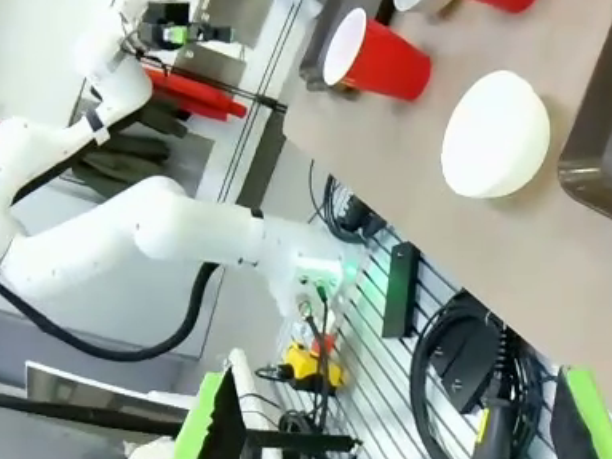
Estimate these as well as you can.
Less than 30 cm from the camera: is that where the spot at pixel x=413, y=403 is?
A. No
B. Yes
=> A. No
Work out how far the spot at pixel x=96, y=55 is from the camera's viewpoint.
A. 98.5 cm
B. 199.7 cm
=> A. 98.5 cm
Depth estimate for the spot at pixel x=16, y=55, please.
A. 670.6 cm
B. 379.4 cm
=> B. 379.4 cm
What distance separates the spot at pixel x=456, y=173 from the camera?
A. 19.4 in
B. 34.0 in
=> A. 19.4 in
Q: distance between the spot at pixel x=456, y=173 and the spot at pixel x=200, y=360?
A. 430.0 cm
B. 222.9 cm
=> A. 430.0 cm
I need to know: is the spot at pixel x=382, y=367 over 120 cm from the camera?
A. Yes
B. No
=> B. No
